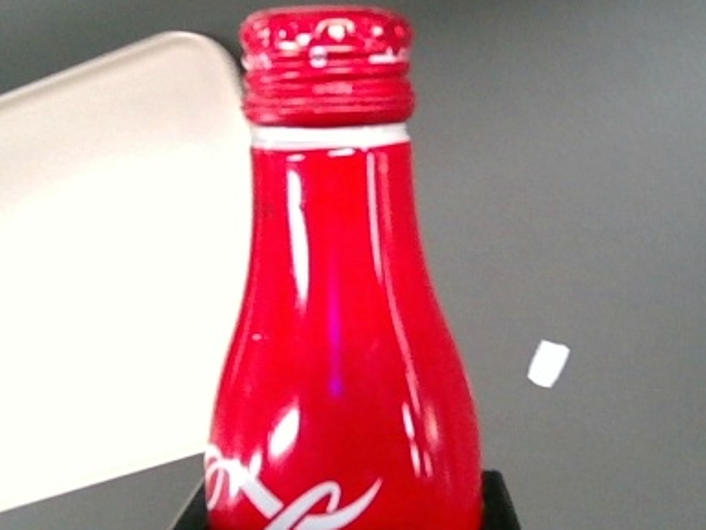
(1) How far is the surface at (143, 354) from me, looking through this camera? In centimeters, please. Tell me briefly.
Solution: In camera coordinates, the surface at (143, 354) has a depth of 50.0 cm.
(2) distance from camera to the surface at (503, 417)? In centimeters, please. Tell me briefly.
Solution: Along the camera's viewing axis, the surface at (503, 417) is 47.6 cm out.
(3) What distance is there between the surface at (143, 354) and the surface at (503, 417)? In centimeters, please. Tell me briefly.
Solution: The real-world distance between the surface at (143, 354) and the surface at (503, 417) is approximately 25.2 cm.
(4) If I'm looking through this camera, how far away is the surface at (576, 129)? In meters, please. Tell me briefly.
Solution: The camera is separated from the surface at (576, 129) by 0.448 m.
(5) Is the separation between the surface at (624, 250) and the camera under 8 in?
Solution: no
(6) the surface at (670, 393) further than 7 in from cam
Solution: yes
